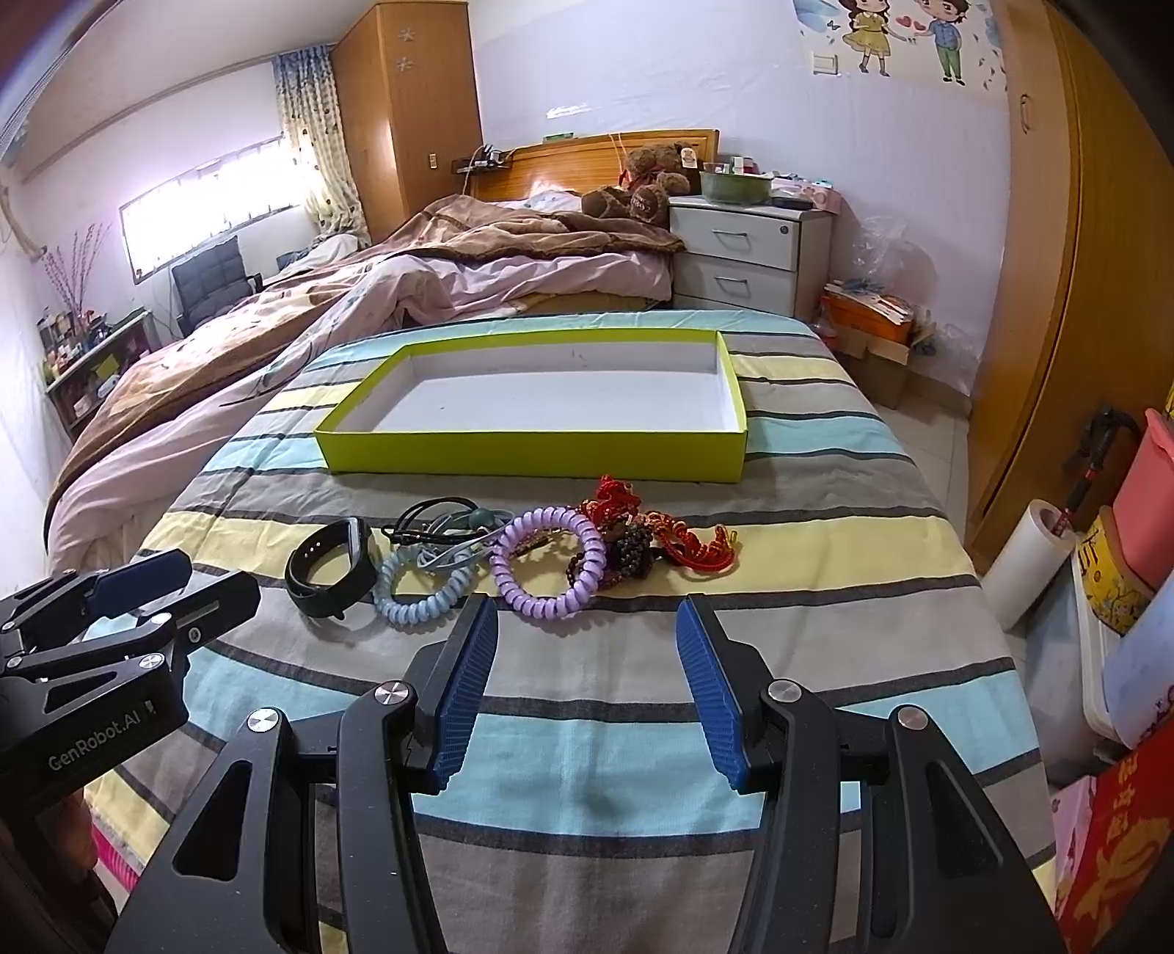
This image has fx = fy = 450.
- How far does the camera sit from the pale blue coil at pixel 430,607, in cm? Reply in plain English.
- The camera is separated from the pale blue coil at pixel 430,607 by 19.1 cm.
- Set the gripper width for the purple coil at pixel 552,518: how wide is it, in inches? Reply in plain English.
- The width across the purple coil at pixel 552,518 works out to 2.0 in.
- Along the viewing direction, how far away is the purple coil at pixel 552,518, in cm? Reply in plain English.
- The distance between the lens and the purple coil at pixel 552,518 is 20.7 cm.
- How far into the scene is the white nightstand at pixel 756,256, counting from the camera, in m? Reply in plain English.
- From the lens, the white nightstand at pixel 756,256 is about 1.046 m away.
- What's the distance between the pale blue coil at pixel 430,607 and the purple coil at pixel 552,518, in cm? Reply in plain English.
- In the real scene, the pale blue coil at pixel 430,607 and the purple coil at pixel 552,518 are separated by 7.0 cm, point to point.
